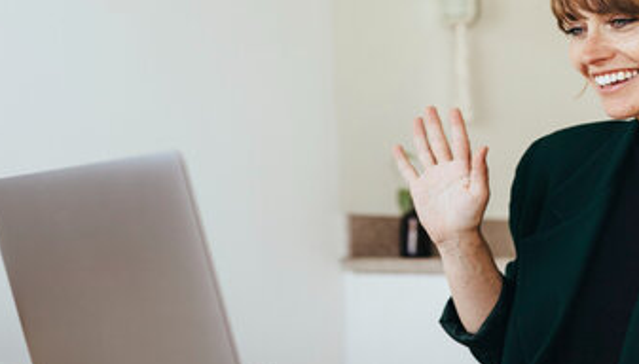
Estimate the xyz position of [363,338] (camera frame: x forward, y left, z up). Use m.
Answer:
(3.34, -0.11, -0.41)

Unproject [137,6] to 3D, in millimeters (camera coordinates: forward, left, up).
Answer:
(3015, 430, 415)

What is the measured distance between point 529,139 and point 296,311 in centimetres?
93

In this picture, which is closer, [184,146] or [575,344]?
[575,344]

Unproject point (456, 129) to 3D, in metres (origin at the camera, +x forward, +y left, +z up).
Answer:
(1.48, -0.16, 0.06)

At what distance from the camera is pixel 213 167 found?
3.13m

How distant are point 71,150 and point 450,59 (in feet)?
3.88

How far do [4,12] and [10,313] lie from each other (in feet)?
2.17

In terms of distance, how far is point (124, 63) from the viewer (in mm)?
2984

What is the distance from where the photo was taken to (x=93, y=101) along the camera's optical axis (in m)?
2.93

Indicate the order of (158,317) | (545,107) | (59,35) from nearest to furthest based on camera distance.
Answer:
(158,317)
(59,35)
(545,107)

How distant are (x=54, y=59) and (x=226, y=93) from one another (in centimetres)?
47

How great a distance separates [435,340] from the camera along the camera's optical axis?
3.08m

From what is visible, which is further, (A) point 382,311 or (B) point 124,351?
(A) point 382,311

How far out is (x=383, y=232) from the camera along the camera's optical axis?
11.3 feet

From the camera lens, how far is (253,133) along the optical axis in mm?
3208

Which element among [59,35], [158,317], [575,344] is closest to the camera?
[158,317]

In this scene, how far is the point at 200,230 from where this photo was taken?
0.83 metres

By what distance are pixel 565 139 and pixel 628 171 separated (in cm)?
12

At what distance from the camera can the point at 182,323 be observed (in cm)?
89

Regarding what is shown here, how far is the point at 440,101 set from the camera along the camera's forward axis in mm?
3552

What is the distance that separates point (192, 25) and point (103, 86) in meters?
0.29

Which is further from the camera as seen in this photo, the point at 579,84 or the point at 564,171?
the point at 579,84
